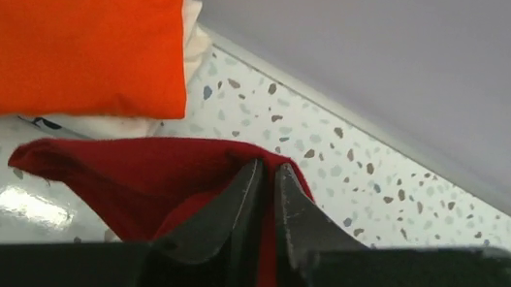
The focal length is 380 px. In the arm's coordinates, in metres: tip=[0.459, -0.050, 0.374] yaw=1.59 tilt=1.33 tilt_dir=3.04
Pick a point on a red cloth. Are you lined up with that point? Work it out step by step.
Red cloth: at (145, 183)
Spot straight below the gripper: (144, 250)
Gap right in the image ≈ -0.042 m
Gap up in the image ≈ -0.005 m, ignoring height (the point only appears above the landing spot because of the viewpoint)
Image right, in the arm's axes = (cos(yaw), sin(yaw)) = (cos(1.59), sin(1.59)) = (-0.019, 1.000)
Image up, in the arm's axes = (-sin(yaw), cos(yaw)) = (-1.000, -0.019)
Move = gap right · image right + gap up · image up = -0.042 · (-0.019, 1.000) + (-0.005) · (-1.000, -0.019) = (0.006, -0.042) m
Goal = tip + move = (0.459, -0.050) + (0.006, -0.042) = (0.465, -0.092) m
Distance to move = √(0.006² + (-0.042)²) = 0.042 m
Lined up (within 0.02 m)? 0.042 ≥ 0.02, so no
